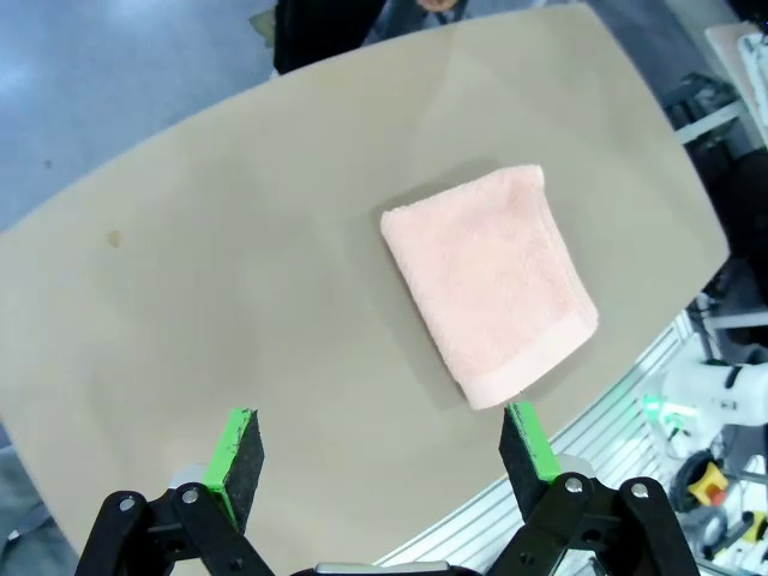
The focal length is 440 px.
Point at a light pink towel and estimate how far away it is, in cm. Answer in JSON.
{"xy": [478, 249], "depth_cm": 48.3}
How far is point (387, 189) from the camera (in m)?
0.529
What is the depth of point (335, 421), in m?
0.481
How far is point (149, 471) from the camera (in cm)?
42.2
